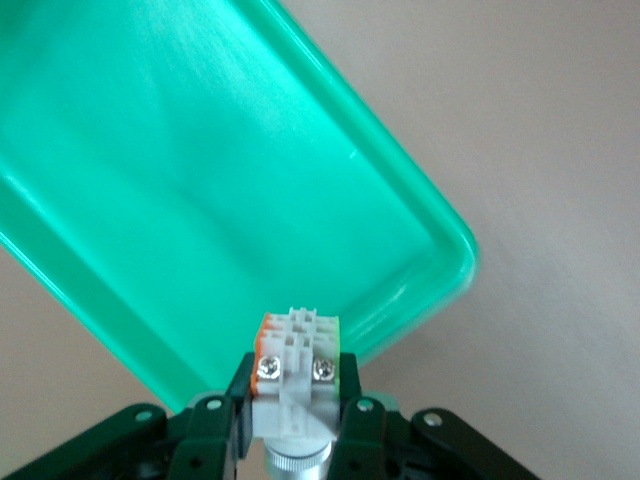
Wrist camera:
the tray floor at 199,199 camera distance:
269 millimetres
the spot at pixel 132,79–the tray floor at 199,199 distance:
88 millimetres
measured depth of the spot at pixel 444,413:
112 millimetres
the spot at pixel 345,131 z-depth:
242 millimetres
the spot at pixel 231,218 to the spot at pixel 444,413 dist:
198 millimetres
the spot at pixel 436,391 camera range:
290 millimetres
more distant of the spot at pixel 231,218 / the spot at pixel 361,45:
the spot at pixel 231,218
